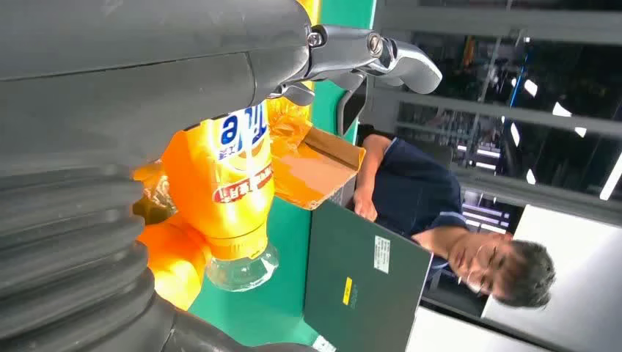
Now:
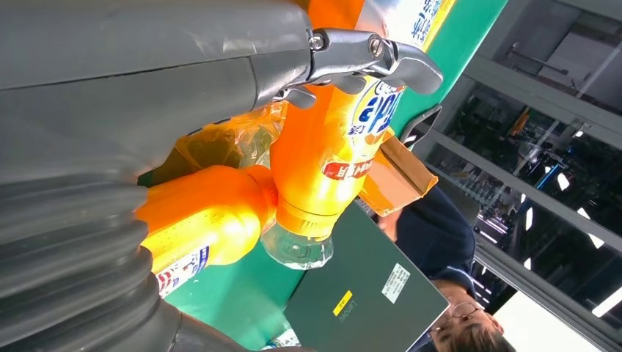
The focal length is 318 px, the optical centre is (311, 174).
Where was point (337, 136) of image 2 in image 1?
[210, 165]
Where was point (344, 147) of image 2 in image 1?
[222, 172]
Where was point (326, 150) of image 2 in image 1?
[210, 181]
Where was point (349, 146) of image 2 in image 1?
[228, 168]
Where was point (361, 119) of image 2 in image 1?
[224, 142]
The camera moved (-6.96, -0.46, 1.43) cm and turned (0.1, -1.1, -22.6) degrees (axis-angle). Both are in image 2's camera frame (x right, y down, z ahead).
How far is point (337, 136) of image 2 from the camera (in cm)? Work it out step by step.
Same point in image 1: (210, 165)
Lens distortion: small
With the camera's turn undone = (210, 165) rotated by (-0.1, 1.1, 22.6) degrees = (228, 129)
Parallax in x = 228 − 337 = -109 px
Pixels from centre = 228 − 311 = -83 px
Depth = (focal length × move right − pixels from centre × move ahead) / parallax = (318 × (-6.96) − (-83) × 1.43) / (-109) = (-2213.28 − (-118.69)) / (-109) = -2094.59 / (-109) = 19.2 cm
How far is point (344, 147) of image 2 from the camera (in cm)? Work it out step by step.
Same point in image 1: (222, 172)
Lens distortion: small
With the camera's turn undone = (222, 172) rotated by (-0.1, 1.1, 22.6) degrees = (236, 140)
Parallax in x = 236 − 344 = -108 px
Pixels from centre = 236 − 311 = -75 px
Depth = (focal length × move right − pixels from centre × move ahead) / parallax = (318 × (-6.96) − (-75) × 1.43) / (-108) = (-2213.28 − (-107.25)) / (-108) = -2106.03 / (-108) = 19.5 cm
